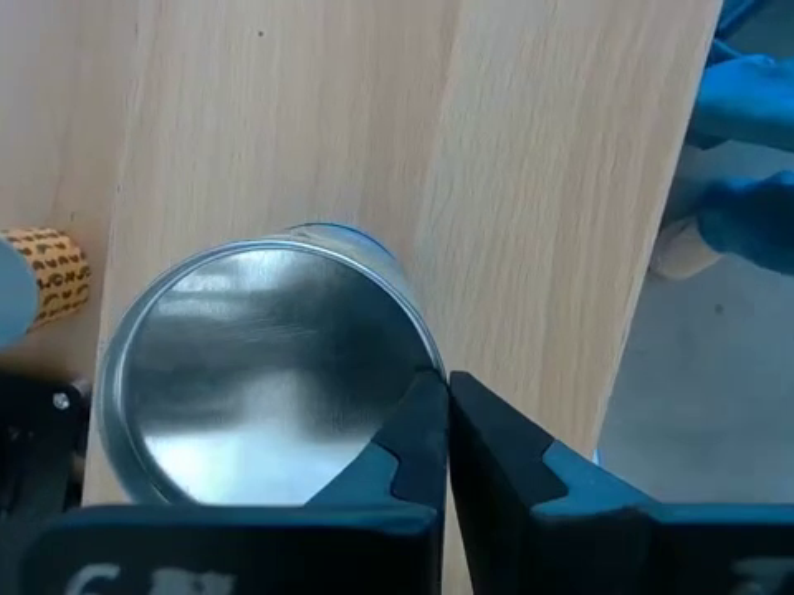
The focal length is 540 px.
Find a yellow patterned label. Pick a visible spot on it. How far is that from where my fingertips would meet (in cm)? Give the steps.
Where the fingertips would meet: pixel (437, 396), depth ≈ 11.0 cm
Yellow patterned label: pixel (57, 276), depth ≈ 30.7 cm
Forward = object depth - fingertip depth = 30.7 - 11.0 = 19.7 cm
Right of the fingertips ≈ -20.1 cm
Down from the fingertips ≈ -3.4 cm
Distance = √(forward² + right² + down²) = √(19.7² + (-20.1)² + (-3.4)²) = 28.3 cm
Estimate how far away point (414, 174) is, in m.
0.19
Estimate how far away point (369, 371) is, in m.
0.12
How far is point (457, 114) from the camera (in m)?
0.19
